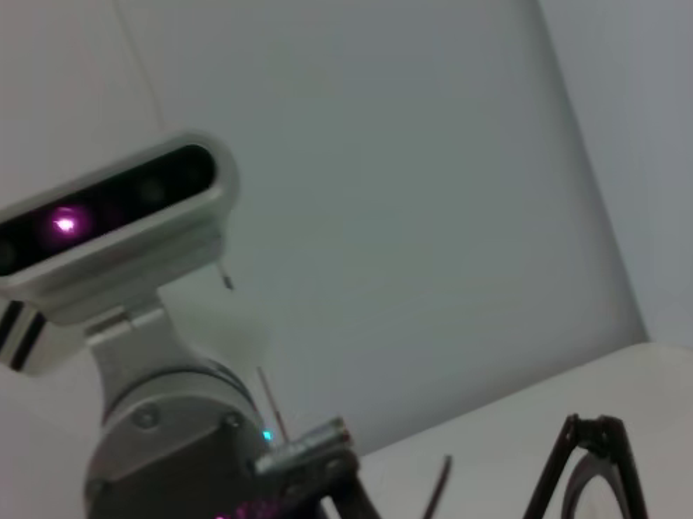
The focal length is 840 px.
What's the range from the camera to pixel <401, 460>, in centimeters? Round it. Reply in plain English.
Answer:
The camera sees pixel <401, 460> at a depth of 68 cm.
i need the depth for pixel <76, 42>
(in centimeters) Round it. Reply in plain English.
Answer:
From the lens, pixel <76, 42> is about 66 cm away.
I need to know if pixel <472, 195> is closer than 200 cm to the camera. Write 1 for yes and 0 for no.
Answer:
1
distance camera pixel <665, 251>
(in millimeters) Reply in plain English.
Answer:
The z-distance from the camera to pixel <665, 251> is 683 mm.
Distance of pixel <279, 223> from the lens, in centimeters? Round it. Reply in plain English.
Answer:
Measured from the camera, pixel <279, 223> is 71 cm away.
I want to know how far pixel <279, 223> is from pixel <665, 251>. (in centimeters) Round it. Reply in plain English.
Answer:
Between pixel <279, 223> and pixel <665, 251>, the distance is 31 cm.
